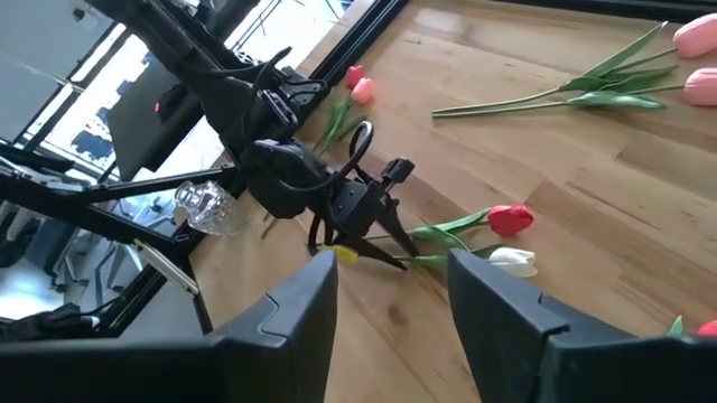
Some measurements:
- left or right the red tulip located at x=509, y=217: right
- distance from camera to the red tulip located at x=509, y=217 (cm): 38.9
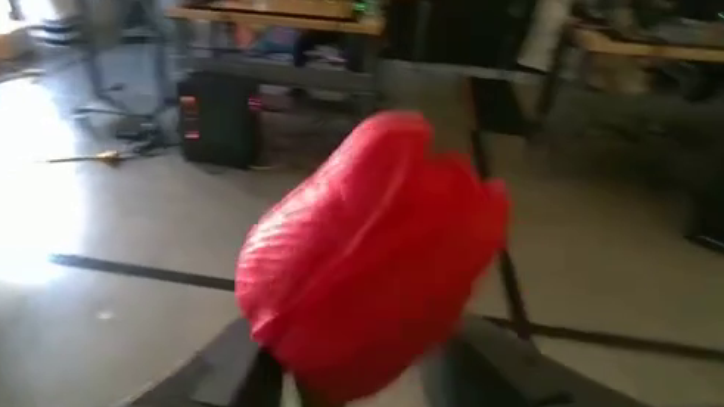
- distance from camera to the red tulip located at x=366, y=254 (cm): 7.1
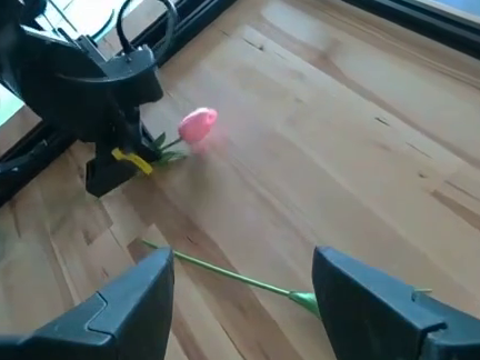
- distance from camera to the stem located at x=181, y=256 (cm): 39.0
